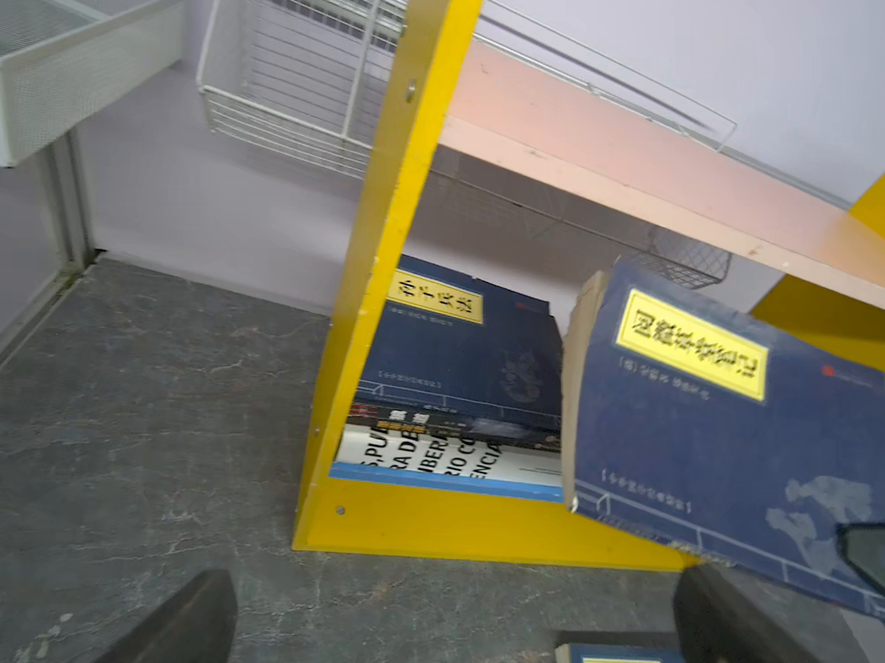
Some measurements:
Query: Will moving the gripper forward by 40 cm overshoot the white book at column 374, row 446 at the fingertips?
A. Yes
B. No
Result: A. Yes
Query: Which way, right or left, must a person slide the white book at column 374, row 446 in this image to put it in line with the gripper?
A. left
B. right
Result: B. right
Query: fingertips past the navy book at column 462, row 369 after moving the gripper 10 cm forward?
A. No
B. Yes
Result: A. No
Query: Is the gripper pointing at the navy book at column 462, row 369 with an error of at most 4.9 cm?
A. Yes
B. No
Result: B. No
